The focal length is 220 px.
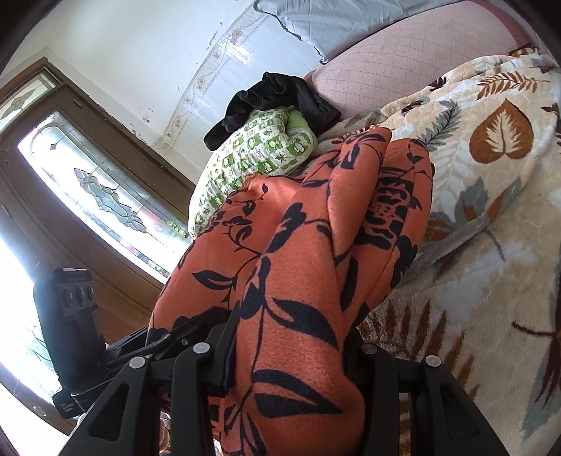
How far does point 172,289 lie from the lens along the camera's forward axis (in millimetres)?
161

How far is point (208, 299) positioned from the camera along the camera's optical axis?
0.516 feet

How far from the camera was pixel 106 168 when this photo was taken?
3.034 ft

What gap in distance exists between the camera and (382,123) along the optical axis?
16.90 inches

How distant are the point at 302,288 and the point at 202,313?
0.109 meters

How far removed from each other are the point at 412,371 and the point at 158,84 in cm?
137.2

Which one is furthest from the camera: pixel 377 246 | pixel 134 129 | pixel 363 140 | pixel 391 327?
pixel 134 129

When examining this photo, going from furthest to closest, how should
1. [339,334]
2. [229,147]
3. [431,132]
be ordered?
[229,147] > [431,132] > [339,334]

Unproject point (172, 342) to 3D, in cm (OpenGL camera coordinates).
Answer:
(-7.4, -7.6, -12.3)

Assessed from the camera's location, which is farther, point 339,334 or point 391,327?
point 391,327

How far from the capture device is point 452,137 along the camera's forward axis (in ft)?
0.807

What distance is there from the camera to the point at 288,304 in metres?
0.070

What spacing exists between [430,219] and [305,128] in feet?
1.403

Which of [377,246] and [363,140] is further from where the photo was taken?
[363,140]

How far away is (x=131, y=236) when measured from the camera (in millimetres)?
951

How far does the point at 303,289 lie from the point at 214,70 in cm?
106.5

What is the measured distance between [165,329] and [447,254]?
25.3 centimetres

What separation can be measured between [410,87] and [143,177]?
1.277 meters

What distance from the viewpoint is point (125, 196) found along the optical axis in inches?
38.24

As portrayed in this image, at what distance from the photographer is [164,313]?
0.489 feet

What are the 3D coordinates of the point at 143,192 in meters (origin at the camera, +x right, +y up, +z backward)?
(-0.755, 0.209, -1.047)

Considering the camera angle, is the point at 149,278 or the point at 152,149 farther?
the point at 152,149

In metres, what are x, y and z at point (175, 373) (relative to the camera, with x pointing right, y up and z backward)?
(-0.036, -0.049, -0.057)
